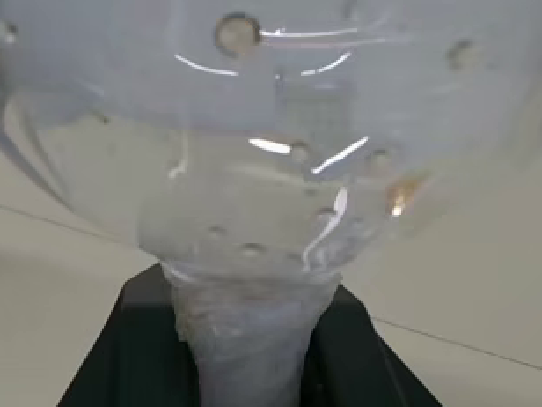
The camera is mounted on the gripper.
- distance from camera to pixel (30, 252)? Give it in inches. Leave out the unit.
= 10.0
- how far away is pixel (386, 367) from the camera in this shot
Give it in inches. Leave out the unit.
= 2.8
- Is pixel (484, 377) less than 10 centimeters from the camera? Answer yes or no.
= no
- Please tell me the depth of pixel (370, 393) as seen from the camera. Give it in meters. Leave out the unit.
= 0.069
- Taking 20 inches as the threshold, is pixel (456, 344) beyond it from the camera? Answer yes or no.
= no
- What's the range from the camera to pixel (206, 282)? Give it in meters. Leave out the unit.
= 0.062
